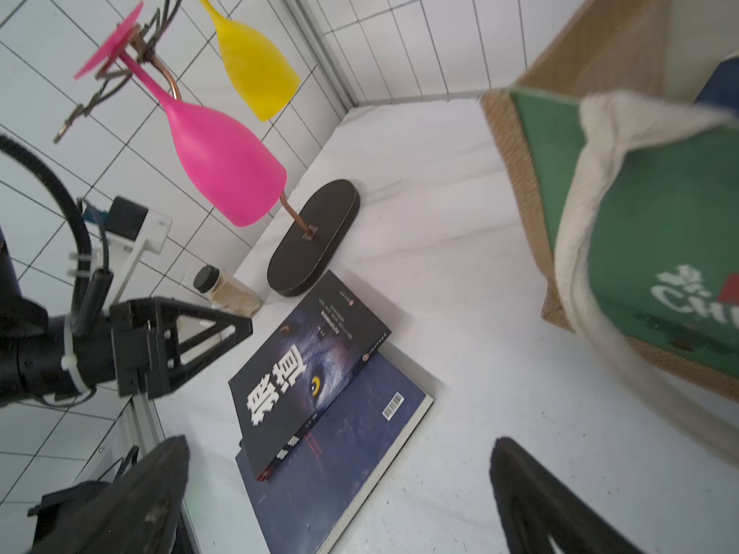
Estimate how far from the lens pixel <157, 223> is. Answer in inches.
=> From the lens, pixel <157, 223> is about 9.8 inches away.
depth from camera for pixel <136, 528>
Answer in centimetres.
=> Looking through the camera, pixel <136, 528> is about 6.6 centimetres away.
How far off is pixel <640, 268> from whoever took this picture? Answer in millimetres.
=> Pixel <640, 268> has a depth from the camera of 172 millimetres.
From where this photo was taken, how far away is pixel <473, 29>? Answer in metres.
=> From where the picture was taken, pixel <473, 29> is about 0.465 metres away.
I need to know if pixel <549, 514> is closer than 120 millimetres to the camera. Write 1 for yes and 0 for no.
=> 1
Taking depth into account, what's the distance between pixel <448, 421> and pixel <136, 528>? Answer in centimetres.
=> The actual distance between pixel <448, 421> and pixel <136, 528> is close to 27.8 centimetres.
